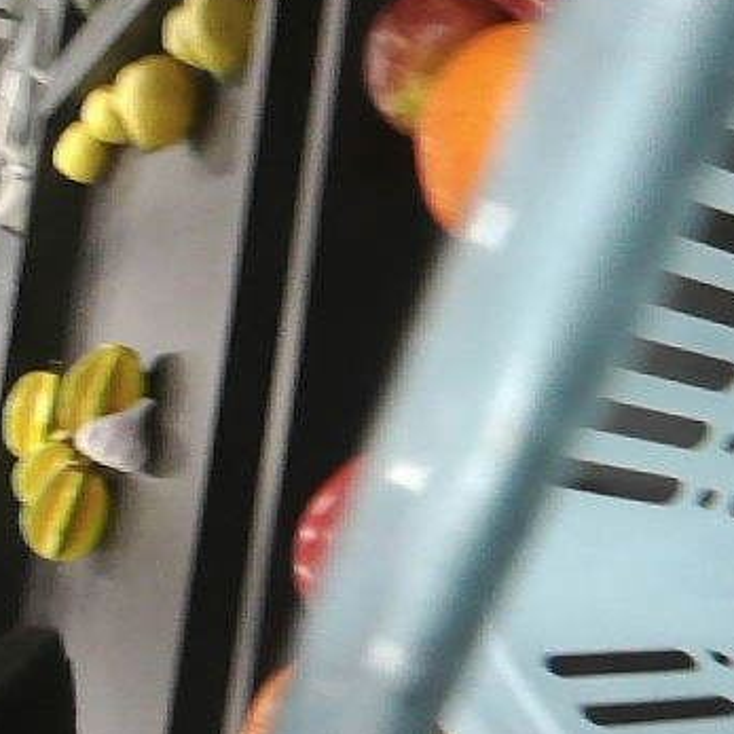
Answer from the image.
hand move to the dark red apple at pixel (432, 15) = left 0.1 inches, then up 2.8 inches, then forward 16.5 inches
